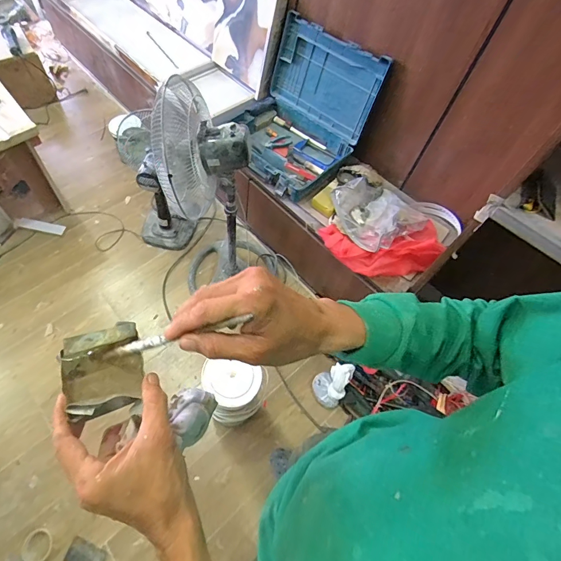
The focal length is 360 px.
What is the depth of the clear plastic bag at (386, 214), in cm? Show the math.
Endpoints: (337, 186), (391, 243)
Actual size ≈ 29.5 cm
Apparent size = √((391 − 337)² + (243 − 186)²) = 79 px
Depth = focal length × actual size / apparent size = 360 × 29.5 / 79 = 134.4 cm
